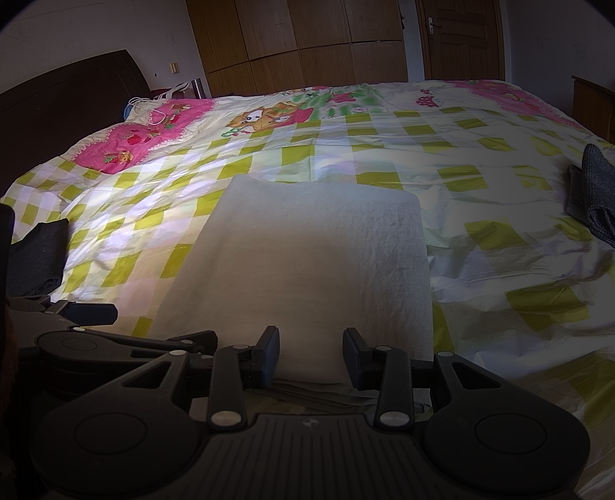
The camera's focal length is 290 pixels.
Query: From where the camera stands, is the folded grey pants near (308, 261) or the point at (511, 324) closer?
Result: The point at (511, 324).
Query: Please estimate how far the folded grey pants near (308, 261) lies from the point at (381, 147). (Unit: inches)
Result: 11.0 inches.
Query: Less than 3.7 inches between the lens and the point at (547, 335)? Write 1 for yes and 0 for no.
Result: 0
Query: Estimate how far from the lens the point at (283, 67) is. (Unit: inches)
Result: 75.5 inches.
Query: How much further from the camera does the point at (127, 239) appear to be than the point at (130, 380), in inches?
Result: 11.7 inches.
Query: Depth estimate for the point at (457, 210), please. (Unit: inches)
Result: 11.1 inches.
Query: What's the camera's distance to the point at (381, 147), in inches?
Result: 16.1 inches.
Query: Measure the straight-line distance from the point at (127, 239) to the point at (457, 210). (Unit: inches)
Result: 17.3 inches.
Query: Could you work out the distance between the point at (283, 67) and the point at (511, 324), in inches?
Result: 96.3 inches.
